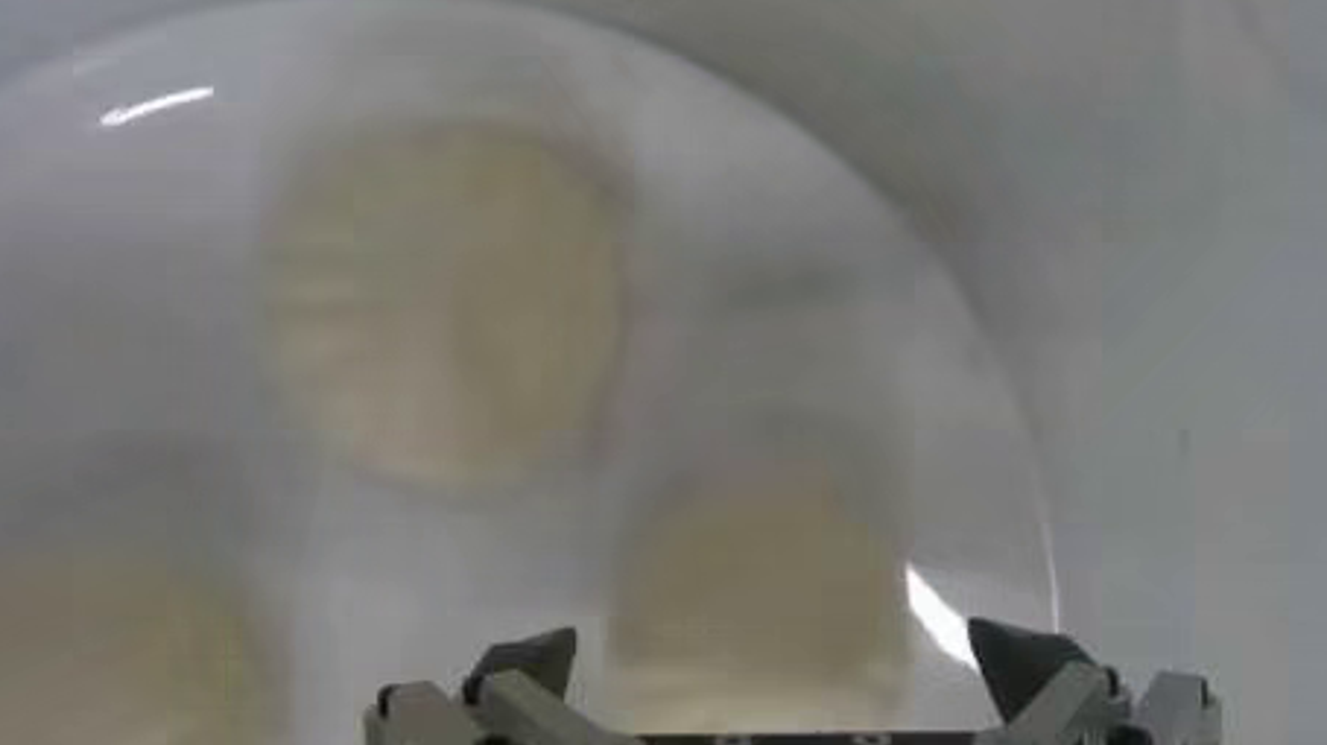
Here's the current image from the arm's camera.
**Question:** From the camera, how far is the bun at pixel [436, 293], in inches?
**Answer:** The depth is 9.1 inches.

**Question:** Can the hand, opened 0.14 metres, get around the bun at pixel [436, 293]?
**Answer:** Yes.

